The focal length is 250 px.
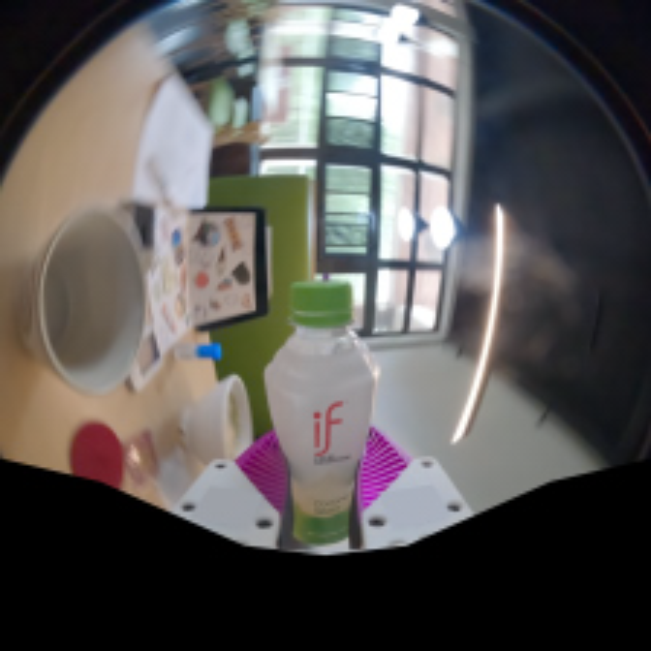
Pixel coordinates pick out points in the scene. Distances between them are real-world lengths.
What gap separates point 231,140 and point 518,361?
3312 mm

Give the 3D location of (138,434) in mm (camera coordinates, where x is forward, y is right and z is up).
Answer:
(227, -234, -137)

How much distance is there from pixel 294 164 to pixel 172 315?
110.30 inches

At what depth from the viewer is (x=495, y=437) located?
1.44 metres

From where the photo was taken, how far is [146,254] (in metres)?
0.26

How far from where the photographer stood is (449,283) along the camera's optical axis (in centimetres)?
318.4

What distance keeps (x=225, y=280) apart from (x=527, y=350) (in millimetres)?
2787

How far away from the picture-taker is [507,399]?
73.24 inches

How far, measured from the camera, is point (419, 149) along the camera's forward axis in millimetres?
2475

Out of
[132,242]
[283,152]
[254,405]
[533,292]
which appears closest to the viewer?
[132,242]

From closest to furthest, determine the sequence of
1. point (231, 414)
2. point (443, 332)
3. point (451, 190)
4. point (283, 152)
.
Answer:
point (231, 414) → point (283, 152) → point (451, 190) → point (443, 332)

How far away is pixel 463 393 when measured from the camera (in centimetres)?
209.0

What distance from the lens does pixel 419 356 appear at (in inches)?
117.18

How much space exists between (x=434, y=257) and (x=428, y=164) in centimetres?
127.2

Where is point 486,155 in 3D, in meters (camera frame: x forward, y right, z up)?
(2.118, 2.011, 2.112)

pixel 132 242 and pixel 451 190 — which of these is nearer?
pixel 132 242

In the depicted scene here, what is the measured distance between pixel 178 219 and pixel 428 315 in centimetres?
352.8

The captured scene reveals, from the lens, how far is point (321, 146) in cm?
242.0

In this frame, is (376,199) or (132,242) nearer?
(132,242)

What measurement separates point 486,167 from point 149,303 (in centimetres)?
351.8

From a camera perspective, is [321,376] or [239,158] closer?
[321,376]

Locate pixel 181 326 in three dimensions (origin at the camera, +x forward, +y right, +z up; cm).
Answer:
(40.3, -25.7, -0.4)

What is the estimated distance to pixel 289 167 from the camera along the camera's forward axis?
2.50 metres
